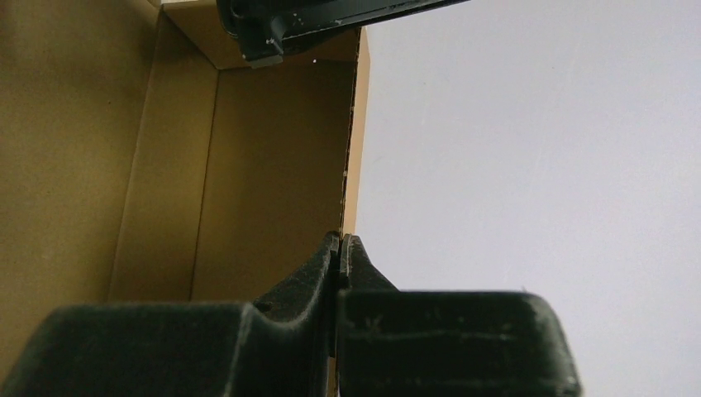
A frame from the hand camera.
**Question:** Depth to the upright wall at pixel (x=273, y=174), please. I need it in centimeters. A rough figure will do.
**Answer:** It's about 21 centimeters away.

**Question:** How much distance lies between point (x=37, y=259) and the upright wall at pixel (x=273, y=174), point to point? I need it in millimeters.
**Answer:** About 109 millimeters apart.

